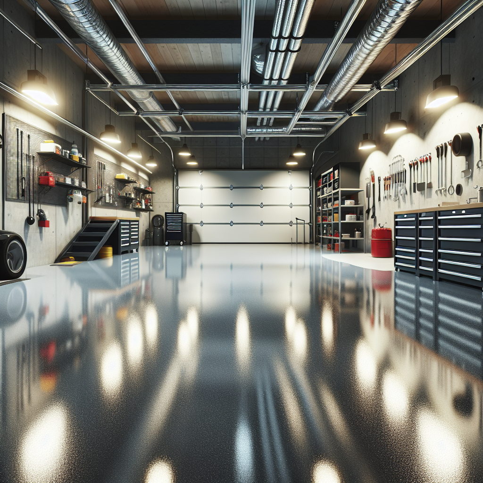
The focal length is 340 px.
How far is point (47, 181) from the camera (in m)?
5.438
